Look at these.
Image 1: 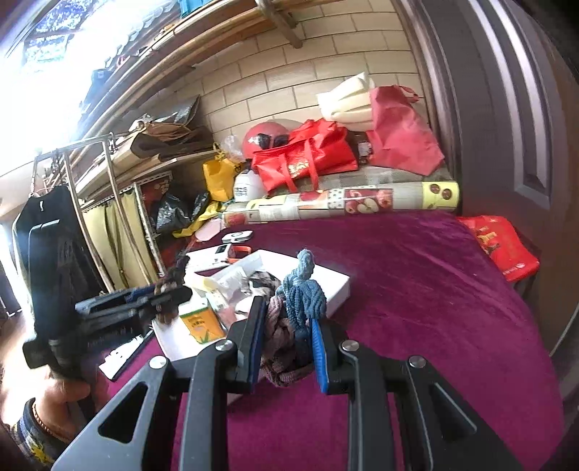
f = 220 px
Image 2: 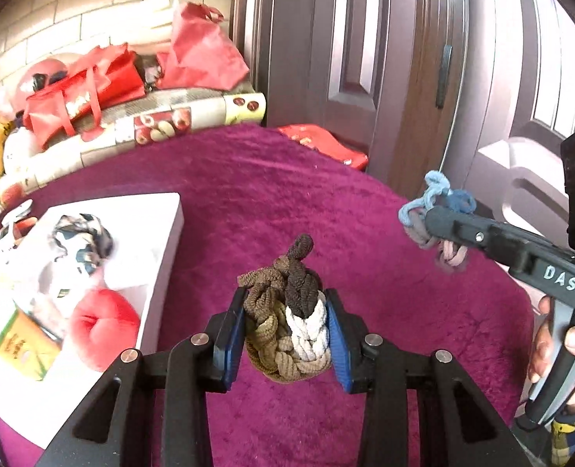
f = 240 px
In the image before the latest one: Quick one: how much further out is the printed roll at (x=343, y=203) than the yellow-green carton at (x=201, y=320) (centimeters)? 39.1 cm behind.
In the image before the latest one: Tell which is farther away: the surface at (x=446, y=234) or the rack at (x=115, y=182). The rack at (x=115, y=182), by depth.
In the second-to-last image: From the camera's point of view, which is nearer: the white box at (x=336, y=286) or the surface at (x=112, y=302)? The nearer one is the surface at (x=112, y=302).
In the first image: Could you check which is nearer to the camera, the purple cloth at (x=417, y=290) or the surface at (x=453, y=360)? The surface at (x=453, y=360) is nearer the lens.
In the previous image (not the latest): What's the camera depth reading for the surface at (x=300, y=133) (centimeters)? It's 81.3 cm away.
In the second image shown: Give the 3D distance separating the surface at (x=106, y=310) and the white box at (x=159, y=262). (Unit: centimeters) It's about 6.7 cm.
